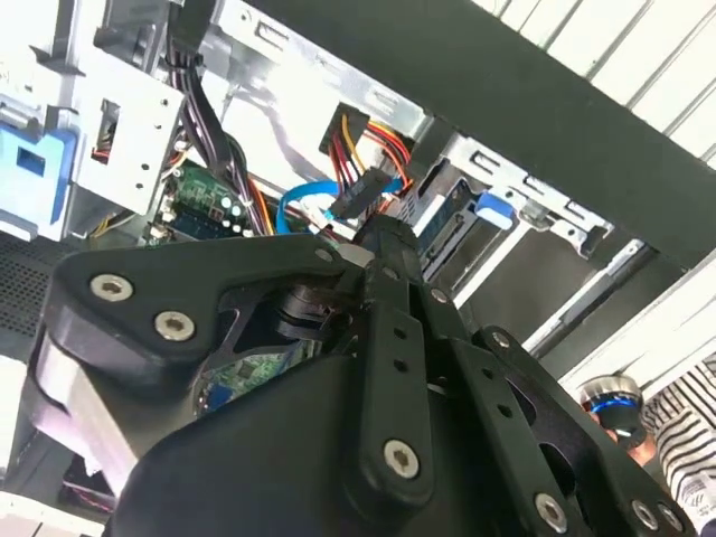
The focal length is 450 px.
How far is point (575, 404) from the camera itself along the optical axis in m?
0.10

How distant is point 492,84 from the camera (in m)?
0.15

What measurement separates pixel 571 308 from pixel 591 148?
0.08m

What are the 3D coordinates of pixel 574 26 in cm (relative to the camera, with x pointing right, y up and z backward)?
(14.8, 16.2, -29.6)

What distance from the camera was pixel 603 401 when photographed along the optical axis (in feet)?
1.48

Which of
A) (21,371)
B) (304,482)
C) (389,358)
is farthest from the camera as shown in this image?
(21,371)

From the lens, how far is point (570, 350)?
0.713ft

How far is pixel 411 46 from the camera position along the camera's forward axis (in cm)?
14.9

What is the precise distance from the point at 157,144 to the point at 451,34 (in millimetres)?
122

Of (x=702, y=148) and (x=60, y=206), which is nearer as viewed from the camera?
(x=60, y=206)

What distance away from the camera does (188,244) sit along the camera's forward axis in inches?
3.58

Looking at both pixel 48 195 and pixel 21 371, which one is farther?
pixel 21 371

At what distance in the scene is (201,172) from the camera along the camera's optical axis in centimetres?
34.6

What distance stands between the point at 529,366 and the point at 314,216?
0.706 ft

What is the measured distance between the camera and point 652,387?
470 mm

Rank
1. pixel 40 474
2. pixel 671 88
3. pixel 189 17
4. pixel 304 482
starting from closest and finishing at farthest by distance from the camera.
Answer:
1. pixel 304 482
2. pixel 189 17
3. pixel 671 88
4. pixel 40 474

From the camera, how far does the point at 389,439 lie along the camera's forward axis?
0.213ft

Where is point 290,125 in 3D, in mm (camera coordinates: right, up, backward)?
(-50, 107, -338)

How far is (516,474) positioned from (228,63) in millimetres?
263

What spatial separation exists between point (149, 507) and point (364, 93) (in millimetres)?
144

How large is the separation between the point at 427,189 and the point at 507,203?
0.153 feet

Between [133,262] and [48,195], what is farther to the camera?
[48,195]

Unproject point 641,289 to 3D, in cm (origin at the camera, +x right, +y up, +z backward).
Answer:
(12.7, -1.0, -19.5)
